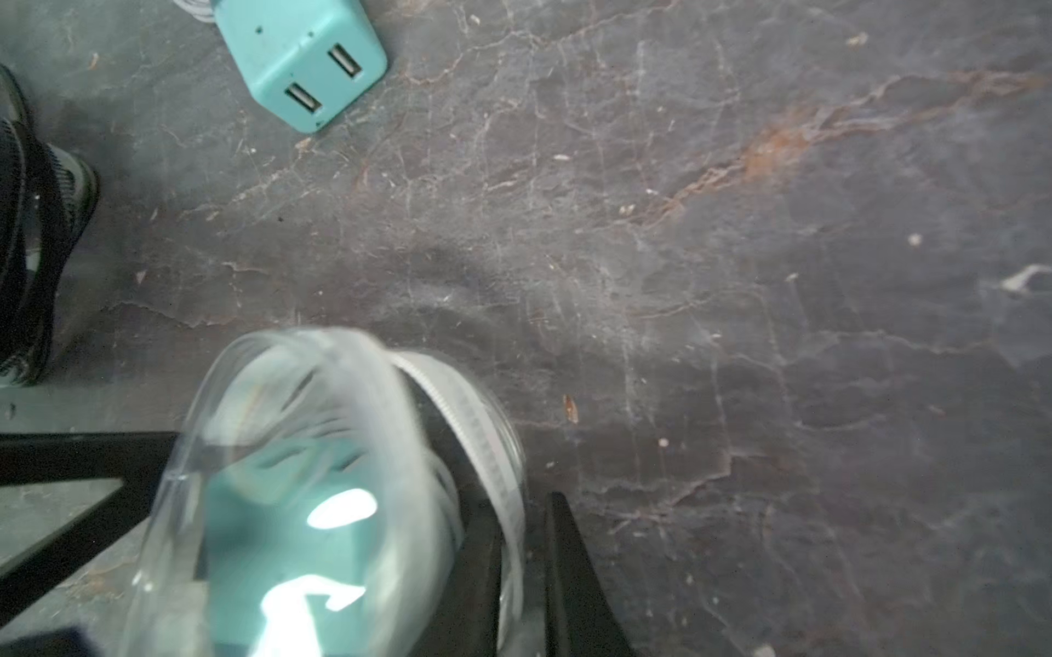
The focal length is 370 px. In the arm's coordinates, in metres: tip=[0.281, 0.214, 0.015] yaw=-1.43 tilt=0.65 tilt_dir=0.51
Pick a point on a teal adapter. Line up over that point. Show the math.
Teal adapter: at (308, 53)
Spot straight below the gripper: (519, 528)
Offset right in the picture ≈ -0.060 m
Offset up in the picture ≈ 0.125 m
Picture right, in the arm's axes = (cos(yaw), sin(yaw)) = (cos(-1.43), sin(-1.43)) = (0.140, -0.990)
Picture up, in the arm's axes = (-sin(yaw), cos(yaw)) = (0.990, 0.140)
Move = offset right × picture right + offset up × picture up = -0.060 × (0.140, -0.990) + 0.125 × (0.990, 0.140) = (0.115, 0.077) m
Goal = tip + move = (0.281, 0.214) + (0.115, 0.077) = (0.396, 0.291) m
Distance to move = √(0.115² + 0.077²) = 0.138 m
Lined up already (within 0.02 m)? 0.138 ≥ 0.02, so no
